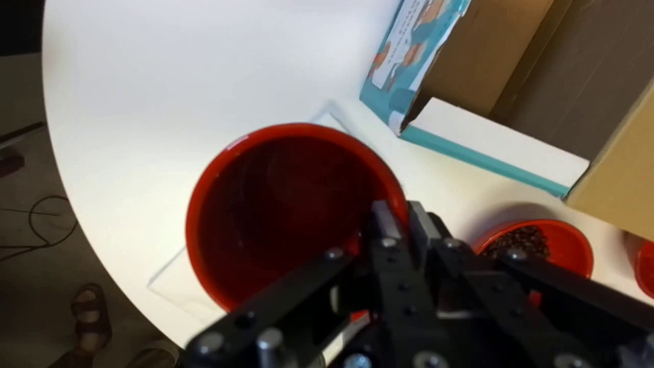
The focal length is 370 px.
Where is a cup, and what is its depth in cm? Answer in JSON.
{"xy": [286, 205], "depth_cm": 23.8}
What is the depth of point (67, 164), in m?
0.437
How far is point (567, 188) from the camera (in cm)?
28.5
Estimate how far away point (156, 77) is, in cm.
40.7
